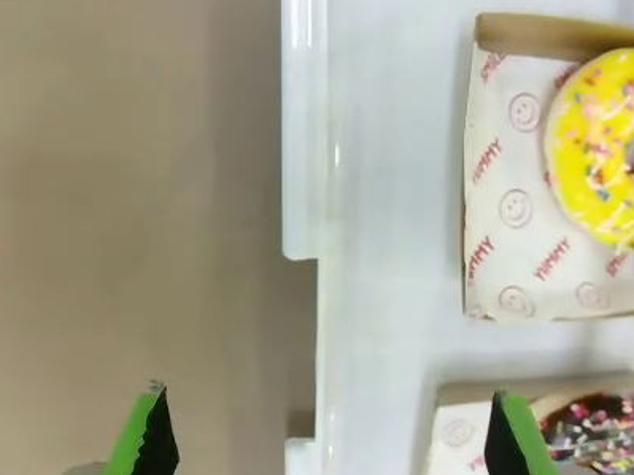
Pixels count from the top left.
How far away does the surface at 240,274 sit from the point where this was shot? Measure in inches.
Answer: roughly 10.9 inches
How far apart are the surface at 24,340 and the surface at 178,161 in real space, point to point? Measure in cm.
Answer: roughly 13.5 centimetres
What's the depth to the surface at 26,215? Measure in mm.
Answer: roughly 264 millimetres
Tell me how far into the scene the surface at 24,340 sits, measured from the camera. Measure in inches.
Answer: roughly 11.2 inches
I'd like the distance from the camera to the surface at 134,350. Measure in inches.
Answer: roughly 11.3 inches
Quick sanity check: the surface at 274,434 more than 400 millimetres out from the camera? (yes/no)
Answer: no
